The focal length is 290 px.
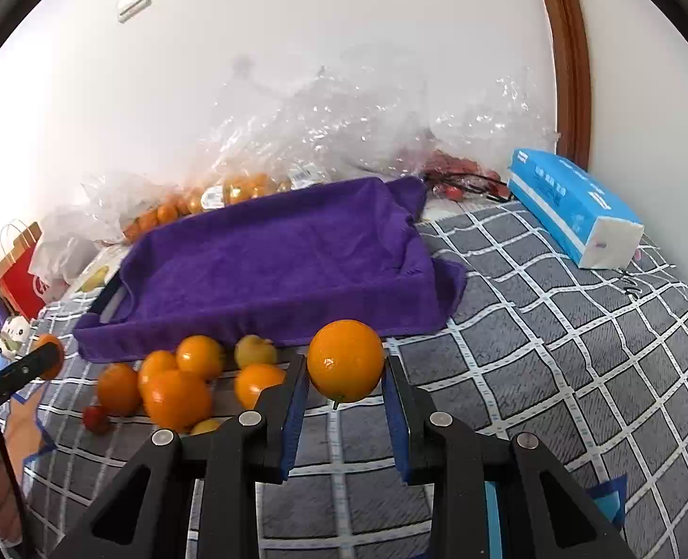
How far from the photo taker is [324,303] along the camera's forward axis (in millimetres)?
178

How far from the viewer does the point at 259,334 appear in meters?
0.185

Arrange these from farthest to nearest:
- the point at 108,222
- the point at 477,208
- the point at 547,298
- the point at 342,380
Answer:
the point at 108,222, the point at 477,208, the point at 547,298, the point at 342,380

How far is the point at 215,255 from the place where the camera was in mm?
312

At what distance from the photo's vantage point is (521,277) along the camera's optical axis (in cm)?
20.1

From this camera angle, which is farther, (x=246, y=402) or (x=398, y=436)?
(x=246, y=402)

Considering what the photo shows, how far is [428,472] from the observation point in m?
0.060

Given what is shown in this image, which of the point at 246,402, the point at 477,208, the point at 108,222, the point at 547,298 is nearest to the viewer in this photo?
the point at 246,402

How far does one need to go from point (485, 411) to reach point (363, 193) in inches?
10.38

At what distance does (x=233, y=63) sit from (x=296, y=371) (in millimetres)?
521

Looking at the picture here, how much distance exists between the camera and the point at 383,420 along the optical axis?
0.140 m

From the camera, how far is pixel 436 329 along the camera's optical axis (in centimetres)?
18.0

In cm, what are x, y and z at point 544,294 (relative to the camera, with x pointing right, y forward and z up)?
(14.7, 17.7, -0.9)

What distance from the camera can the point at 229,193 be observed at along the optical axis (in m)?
0.409

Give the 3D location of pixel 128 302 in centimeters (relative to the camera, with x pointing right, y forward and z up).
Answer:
(-24.2, 26.2, -2.4)

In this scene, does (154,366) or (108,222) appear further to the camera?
(108,222)

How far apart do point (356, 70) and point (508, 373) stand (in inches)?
18.73

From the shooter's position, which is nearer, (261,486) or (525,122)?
(261,486)

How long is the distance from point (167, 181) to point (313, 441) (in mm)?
588

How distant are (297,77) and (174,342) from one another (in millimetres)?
440

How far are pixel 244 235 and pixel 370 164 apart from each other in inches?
7.25

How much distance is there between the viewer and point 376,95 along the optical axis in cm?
29.1

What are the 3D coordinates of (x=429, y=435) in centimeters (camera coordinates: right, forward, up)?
(2.4, 7.0, -4.3)
